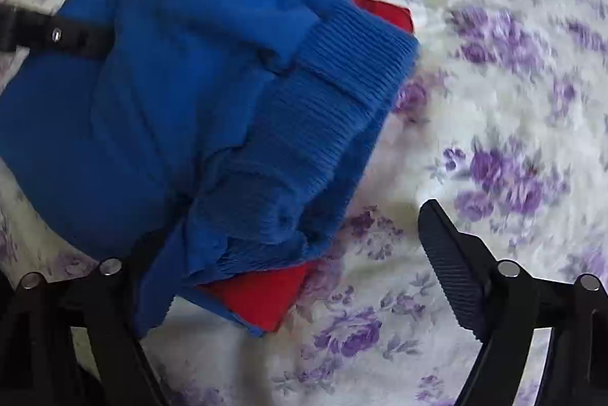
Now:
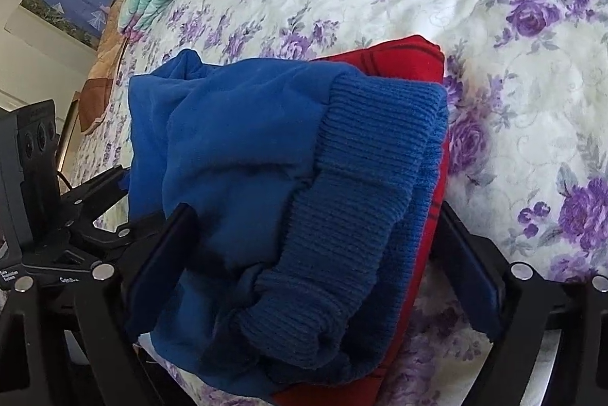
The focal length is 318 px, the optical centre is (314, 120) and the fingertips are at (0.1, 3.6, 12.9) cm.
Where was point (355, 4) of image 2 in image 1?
out of view
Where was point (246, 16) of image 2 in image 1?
out of view
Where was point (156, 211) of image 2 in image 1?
[97, 44]
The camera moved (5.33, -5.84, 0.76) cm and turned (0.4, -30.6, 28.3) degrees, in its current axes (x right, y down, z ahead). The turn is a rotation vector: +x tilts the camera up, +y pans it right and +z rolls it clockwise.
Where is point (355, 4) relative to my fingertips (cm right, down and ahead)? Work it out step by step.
Same point in image 1: out of view, so can't triangulate
Depth ≈ 16.8 cm
Right of the camera ≈ 2.3 cm
Down from the camera ≈ -6.4 cm
From the fingertips = (right, down, depth) - fingertips = (2.3, -6.4, 16.8) - (0.1, 3.6, 12.9) = (2.2, -10.0, 3.9) cm
Between the fingers? no
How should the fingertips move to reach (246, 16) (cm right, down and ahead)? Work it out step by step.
Same point in image 1: out of view, so can't triangulate
Depth ≈ 27.8 cm
Right of the camera ≈ -6.3 cm
Down from the camera ≈ -9.5 cm
From the fingertips = (right, down, depth) - fingertips = (-6.3, -9.5, 27.8) - (0.1, 3.6, 12.9) = (-6.4, -13.1, 14.9) cm
Between the fingers? no
